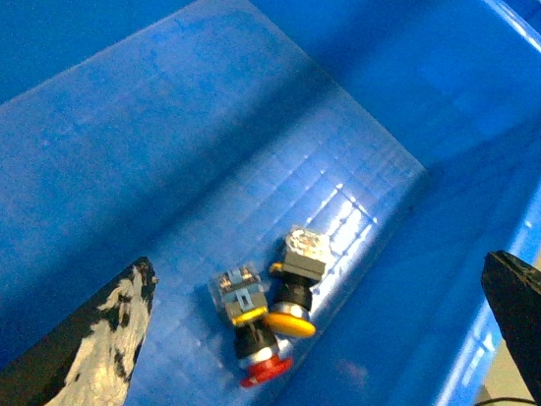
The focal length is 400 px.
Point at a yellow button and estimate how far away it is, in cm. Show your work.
Location: (282, 322)
Edges: (263, 320), (315, 330)
Apparent size = sqrt((315 - 263)^2 + (330 - 320)^2) = 53 px
Real size: about 3.6 cm
Depth = focal length * real size / apparent size = 400 * 3.6 / 53 = 27.2 cm
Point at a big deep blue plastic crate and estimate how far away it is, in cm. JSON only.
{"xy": [359, 95], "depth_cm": 40.4}
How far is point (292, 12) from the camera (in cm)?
38.7
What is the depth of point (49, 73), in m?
0.304
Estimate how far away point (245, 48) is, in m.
0.390
